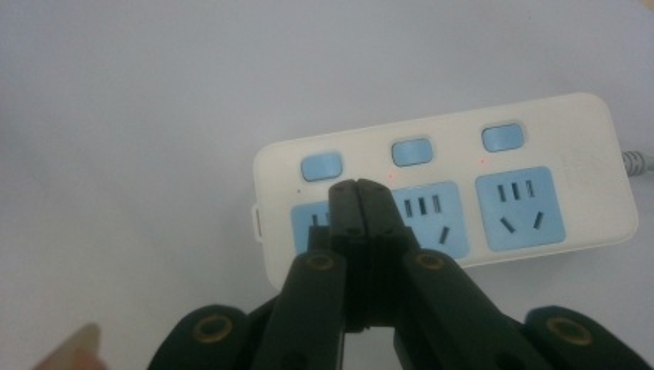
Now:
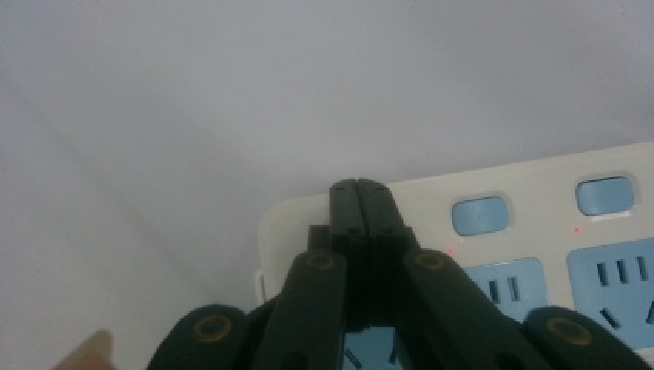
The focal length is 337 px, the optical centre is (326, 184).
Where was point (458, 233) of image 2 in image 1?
[396, 164]
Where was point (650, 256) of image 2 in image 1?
[535, 180]
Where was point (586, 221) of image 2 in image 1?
[489, 155]
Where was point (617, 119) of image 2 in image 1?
[531, 93]
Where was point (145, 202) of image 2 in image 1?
[175, 157]
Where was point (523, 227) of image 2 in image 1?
[443, 160]
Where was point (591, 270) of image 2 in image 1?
[493, 190]
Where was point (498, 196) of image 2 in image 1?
[425, 138]
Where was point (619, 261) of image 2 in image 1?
[513, 183]
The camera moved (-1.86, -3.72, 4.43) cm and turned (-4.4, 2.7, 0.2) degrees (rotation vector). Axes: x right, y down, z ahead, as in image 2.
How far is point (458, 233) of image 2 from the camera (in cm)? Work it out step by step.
Same point in image 1: (396, 164)
Lens distortion: small
With the camera's turn undone = (396, 164) rotated by (4.4, -2.7, -0.2) degrees = (380, 138)
Parallax in y = 138 - 233 = -95 px
Pixels from centre = 138 - 184 = -46 px
Depth = (focal length · move down - pixels from centre · move ahead) / parallax = (337 · (-3.72) - (-46) · 4.43) / (-95) = (-1253.64 - (-203.78)) / (-95) = -1049.86 / (-95) = 11.1 cm
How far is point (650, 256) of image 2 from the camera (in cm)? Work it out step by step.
Same point in image 1: (535, 180)
Lens distortion: small
With the camera's turn undone = (535, 180) rotated by (4.4, -2.7, -0.2) degrees = (514, 154)
Parallax in x = 514 - 650 = -136 px
Pixels from centre = 514 - 326 = 188 px
Depth = (focal length · move right - pixels from centre · move ahead) / parallax = (337 · (-1.86) - 188 · 4.43) / (-136) = (-626.82 - 832.84) / (-136) = -1459.66 / (-136) = 10.7 cm
